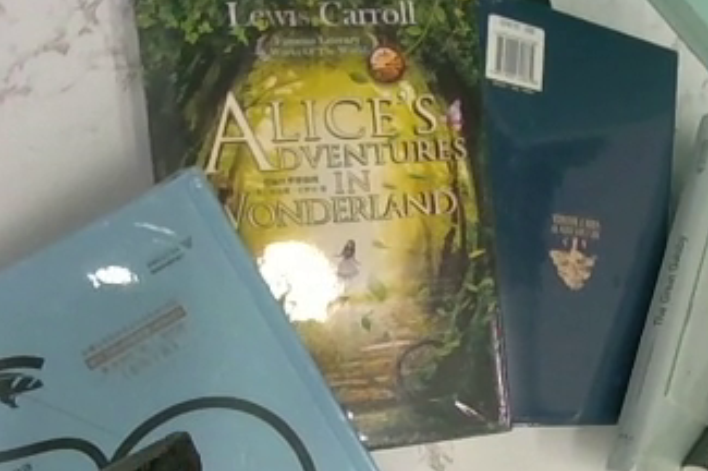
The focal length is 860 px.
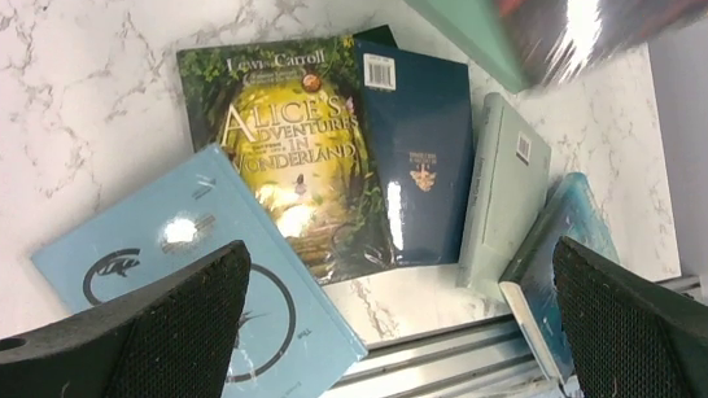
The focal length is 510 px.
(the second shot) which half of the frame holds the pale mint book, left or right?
Right

